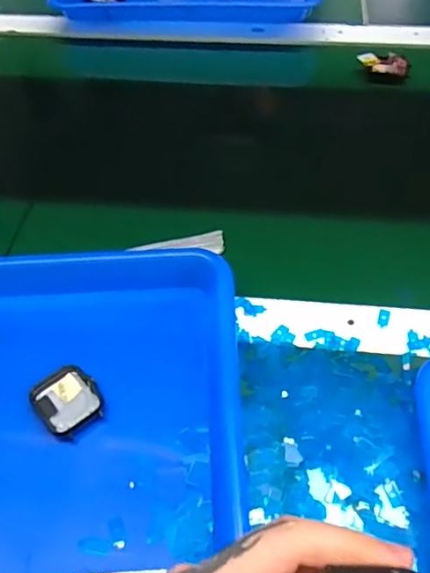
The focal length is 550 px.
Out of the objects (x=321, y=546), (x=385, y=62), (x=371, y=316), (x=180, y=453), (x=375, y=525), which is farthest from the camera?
(x=385, y=62)

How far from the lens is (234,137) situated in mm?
1179

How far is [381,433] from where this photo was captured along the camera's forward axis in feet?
1.135

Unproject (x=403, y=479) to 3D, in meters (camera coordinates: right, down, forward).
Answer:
(0.114, 0.116, 0.327)

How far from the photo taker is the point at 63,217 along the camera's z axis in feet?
1.748

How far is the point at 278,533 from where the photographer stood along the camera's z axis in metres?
0.200

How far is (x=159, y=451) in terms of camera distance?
0.345 m

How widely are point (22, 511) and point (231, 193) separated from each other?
0.958 m

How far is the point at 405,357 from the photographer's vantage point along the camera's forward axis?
1.249ft

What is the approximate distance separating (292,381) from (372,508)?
0.094 m

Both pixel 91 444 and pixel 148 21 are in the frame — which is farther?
pixel 148 21

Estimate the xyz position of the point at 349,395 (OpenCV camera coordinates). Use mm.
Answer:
(89, 72, 362)

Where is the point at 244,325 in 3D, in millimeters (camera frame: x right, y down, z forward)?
(22, 28, 404)

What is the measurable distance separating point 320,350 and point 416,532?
0.130 metres

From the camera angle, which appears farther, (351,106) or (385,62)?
(351,106)

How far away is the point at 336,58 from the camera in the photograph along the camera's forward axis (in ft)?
2.287

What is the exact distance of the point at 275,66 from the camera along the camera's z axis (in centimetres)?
73.0

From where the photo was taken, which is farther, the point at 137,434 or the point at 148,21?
the point at 148,21

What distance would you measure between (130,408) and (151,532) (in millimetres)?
80

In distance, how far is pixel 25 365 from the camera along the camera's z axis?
1.277ft

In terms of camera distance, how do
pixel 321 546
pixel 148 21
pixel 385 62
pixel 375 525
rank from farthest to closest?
pixel 148 21 > pixel 385 62 > pixel 375 525 > pixel 321 546

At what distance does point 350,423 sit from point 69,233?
1.064 ft

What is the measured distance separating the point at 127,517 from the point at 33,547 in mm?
56
